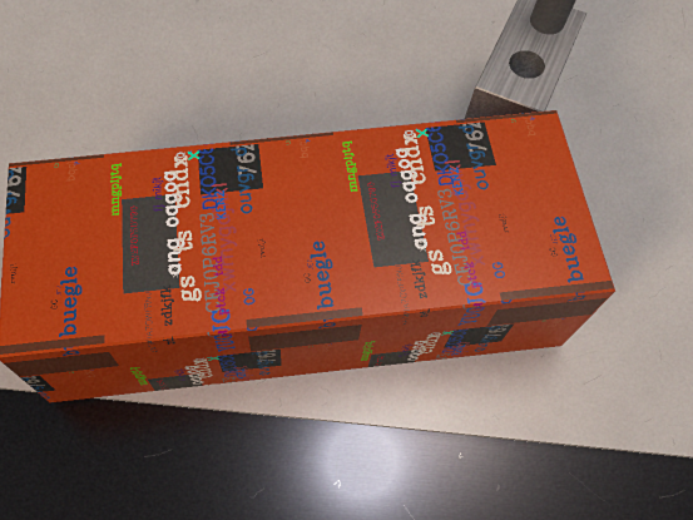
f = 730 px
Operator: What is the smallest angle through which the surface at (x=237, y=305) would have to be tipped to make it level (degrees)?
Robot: 0°
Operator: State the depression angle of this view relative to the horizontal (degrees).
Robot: 64°
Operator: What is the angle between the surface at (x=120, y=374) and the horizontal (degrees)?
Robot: 90°
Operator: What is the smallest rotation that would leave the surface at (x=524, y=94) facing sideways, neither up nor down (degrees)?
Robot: 90°
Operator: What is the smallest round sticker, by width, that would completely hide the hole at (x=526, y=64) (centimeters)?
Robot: 1.5 centimetres
